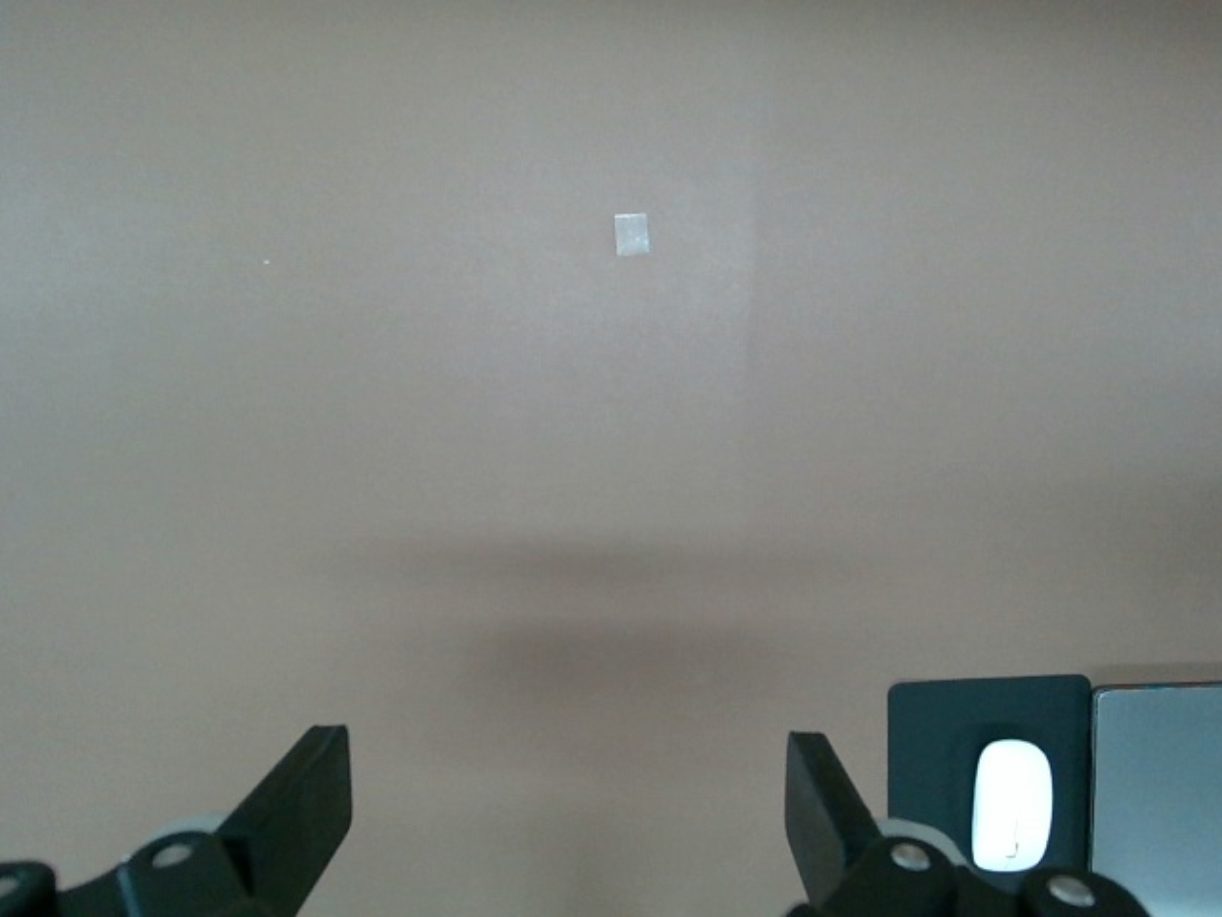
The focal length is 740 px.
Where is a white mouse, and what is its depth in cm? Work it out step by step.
Location: (1012, 810)
Endpoints: (975, 803), (1051, 809)
Size in pixels = sqrt((1051 - 975)^2 + (809 - 803)^2) = 76 px
True size ≈ 5.9 cm
Depth = focal length * true size / size in pixels = 740 * 5.9 / 76 = 57.4 cm
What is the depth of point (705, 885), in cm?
61.1
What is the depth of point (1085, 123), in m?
0.537
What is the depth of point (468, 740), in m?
0.601
